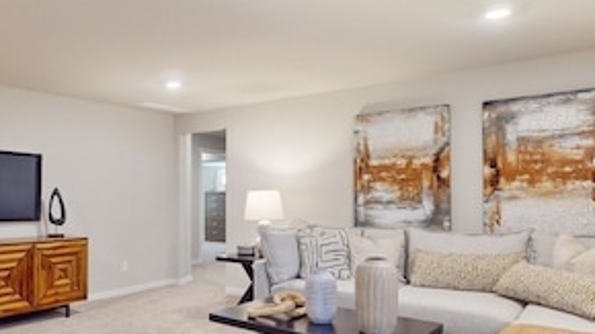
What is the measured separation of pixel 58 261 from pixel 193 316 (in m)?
1.32

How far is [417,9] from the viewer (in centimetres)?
305

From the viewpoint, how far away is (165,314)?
14.9ft

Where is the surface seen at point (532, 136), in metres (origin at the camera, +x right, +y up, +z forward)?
(1.71, 0.22, 4.18)

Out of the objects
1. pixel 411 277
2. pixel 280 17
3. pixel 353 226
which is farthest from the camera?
pixel 353 226

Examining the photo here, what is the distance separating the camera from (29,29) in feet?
9.96

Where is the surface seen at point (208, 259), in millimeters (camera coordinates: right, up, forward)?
(-1625, -1632, 8805)

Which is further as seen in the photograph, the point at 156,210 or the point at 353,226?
the point at 156,210

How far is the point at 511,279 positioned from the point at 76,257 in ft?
11.7

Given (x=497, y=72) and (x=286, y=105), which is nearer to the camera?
(x=497, y=72)

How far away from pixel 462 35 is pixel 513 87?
3.16 feet

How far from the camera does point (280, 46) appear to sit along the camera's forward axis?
3653mm

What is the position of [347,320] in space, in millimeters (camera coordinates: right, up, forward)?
(247, -844, 2829)

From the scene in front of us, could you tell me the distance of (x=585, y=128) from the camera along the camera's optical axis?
402cm

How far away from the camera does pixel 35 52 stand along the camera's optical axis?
3.51m

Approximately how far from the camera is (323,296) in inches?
107

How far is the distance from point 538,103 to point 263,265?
242 cm

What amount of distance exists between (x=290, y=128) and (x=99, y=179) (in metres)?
2.13

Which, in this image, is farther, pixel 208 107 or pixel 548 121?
pixel 208 107

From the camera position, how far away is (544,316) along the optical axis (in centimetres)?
306

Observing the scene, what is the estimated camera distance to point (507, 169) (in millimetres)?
4255

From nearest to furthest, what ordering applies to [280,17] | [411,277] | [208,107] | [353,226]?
[280,17] < [411,277] < [353,226] < [208,107]

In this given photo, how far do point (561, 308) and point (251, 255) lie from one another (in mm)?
2744
